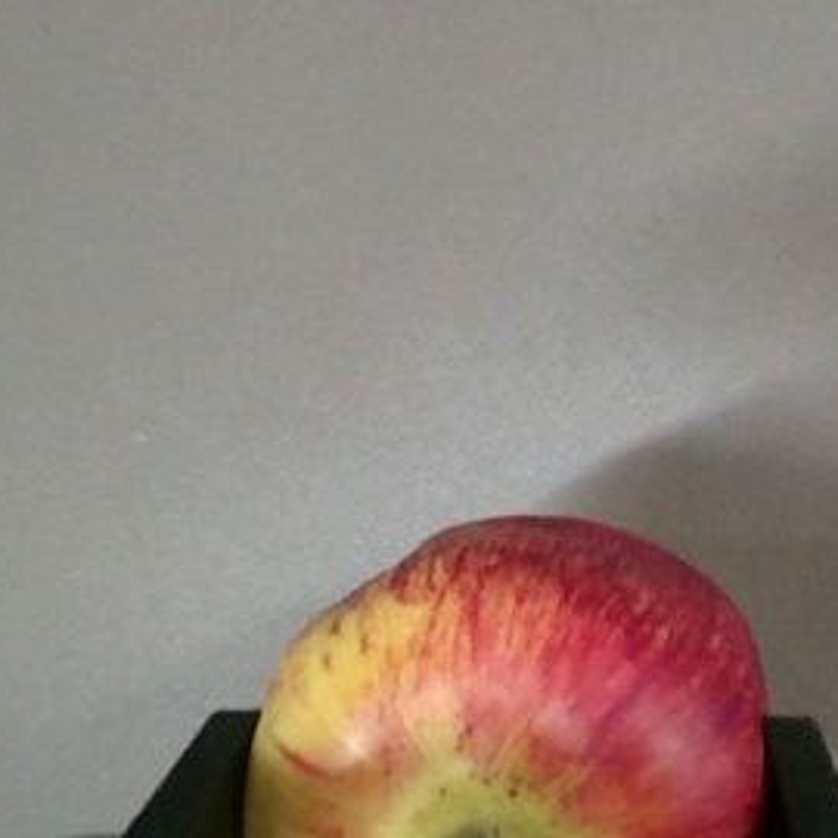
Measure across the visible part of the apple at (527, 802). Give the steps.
Physical size ≈ 6.0 cm
Edges: (249, 802), (761, 802)
Apparent size = 761 - 249 = 512 px
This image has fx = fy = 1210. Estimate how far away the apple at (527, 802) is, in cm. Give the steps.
Distance from the camera = focal length · physical size / apparent size = 1210 · 6.0 / 512 = 14.2 cm
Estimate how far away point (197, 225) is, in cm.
26.1
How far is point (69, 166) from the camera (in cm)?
26.6
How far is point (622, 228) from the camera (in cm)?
24.4
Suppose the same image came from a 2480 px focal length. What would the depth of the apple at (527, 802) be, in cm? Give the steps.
Distance from the camera = focal length · physical size / apparent size = 2480 · 6.0 / 512 = 29.1 cm
